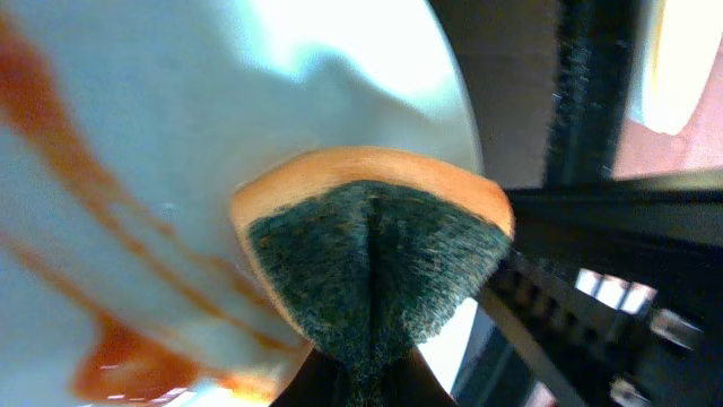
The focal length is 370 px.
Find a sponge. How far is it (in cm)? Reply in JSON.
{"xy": [375, 226], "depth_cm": 7.2}
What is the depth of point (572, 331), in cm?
9.4
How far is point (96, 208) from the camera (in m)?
0.062
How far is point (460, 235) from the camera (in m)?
0.074
